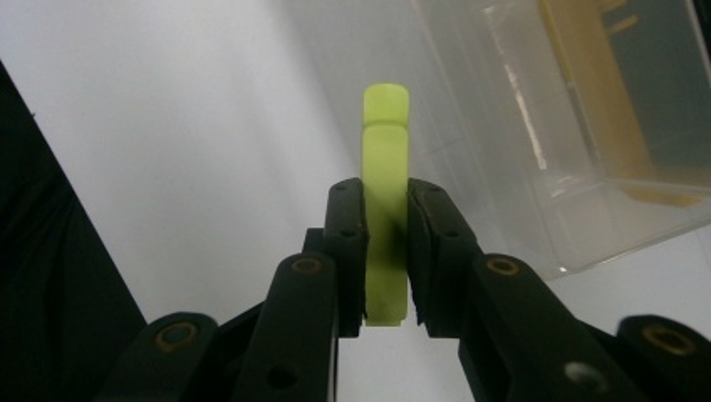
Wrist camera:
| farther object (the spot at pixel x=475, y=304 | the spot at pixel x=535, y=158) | The spot at pixel x=535, y=158. |
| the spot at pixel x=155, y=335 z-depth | 5.8 cm. |
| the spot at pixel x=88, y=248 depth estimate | 29.4 cm. |
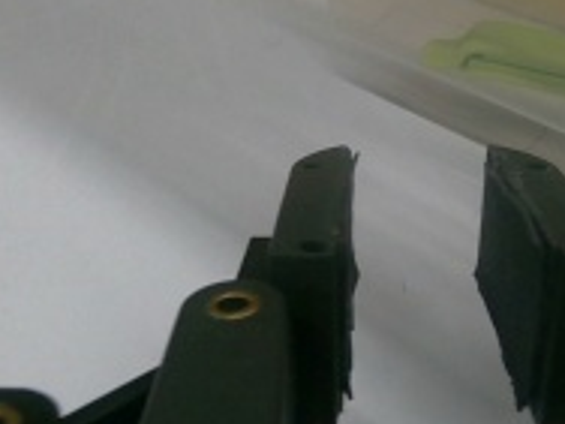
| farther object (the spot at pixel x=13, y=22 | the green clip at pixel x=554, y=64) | The spot at pixel x=13, y=22. |
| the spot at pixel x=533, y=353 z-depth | 7.7 cm. |
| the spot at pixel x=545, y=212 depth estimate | 8.1 cm. |
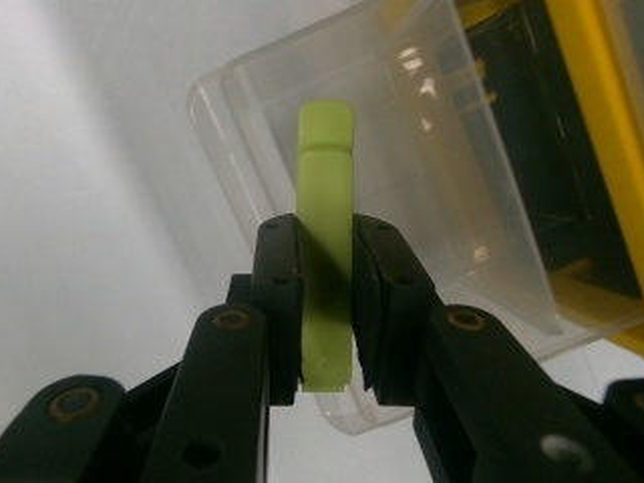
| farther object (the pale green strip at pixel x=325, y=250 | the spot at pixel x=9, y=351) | The spot at pixel x=9, y=351. |
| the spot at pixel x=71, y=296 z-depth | 22.0 cm. |
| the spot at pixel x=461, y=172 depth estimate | 20.9 cm. |
